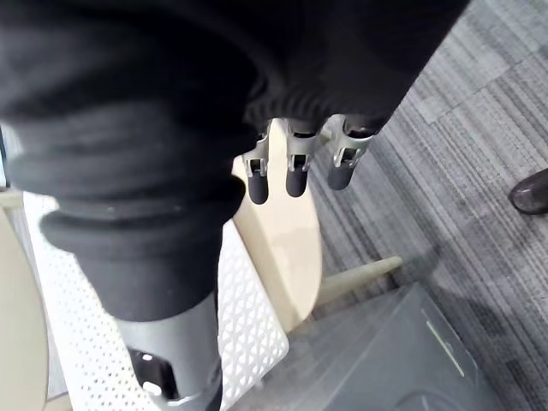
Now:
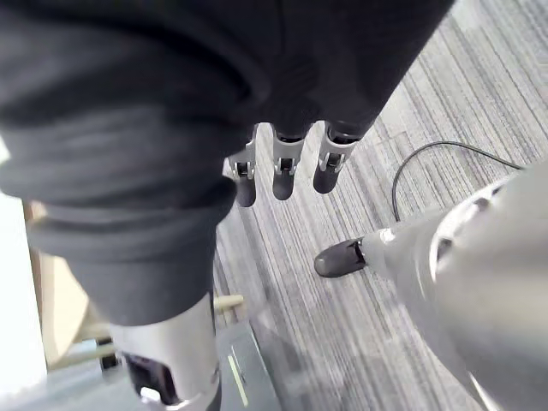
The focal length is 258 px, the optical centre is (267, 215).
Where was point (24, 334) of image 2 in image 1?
[251, 302]
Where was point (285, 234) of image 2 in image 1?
[453, 171]
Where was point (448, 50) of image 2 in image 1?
out of view
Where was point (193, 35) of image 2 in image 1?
on the gripper
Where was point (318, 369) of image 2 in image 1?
[534, 329]
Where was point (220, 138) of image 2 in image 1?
on the gripper
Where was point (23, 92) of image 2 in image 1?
on the gripper
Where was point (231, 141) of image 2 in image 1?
on the gripper
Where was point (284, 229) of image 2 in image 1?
[450, 166]
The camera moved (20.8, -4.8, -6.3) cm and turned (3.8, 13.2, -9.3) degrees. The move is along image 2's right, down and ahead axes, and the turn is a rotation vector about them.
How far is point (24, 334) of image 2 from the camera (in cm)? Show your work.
In image 1: (251, 302)
Lens distortion: small
Without the rotation = (251, 302) rotated by (-3.8, -13.2, 9.3) degrees = (172, 317)
Parallax in x = 172 - 24 = 148 px
Pixels from centre = 172 - 267 = -95 px
Depth = (focal length * move right - pixels from centre * move ahead) / parallax = (258 * 20.8 - (-95) * (-6.3)) / 148 = (5366.4 - 598.5) / 148 = 4767.9 / 148 = 32.2 cm
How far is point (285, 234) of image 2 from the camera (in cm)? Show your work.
In image 1: (453, 171)
Lens distortion: small
Without the rotation = (453, 171) rotated by (-3.8, -13.2, 9.3) degrees = (376, 215)
Parallax in x = 376 - 285 = 91 px
Pixels from centre = 376 - 267 = 109 px
Depth = (focal length * move right - pixels from centre * move ahead) / parallax = (258 * 20.8 - 109 * (-6.3)) / 91 = (5366.4 - (-686.7)) / 91 = 6053.1 / 91 = 66.5 cm
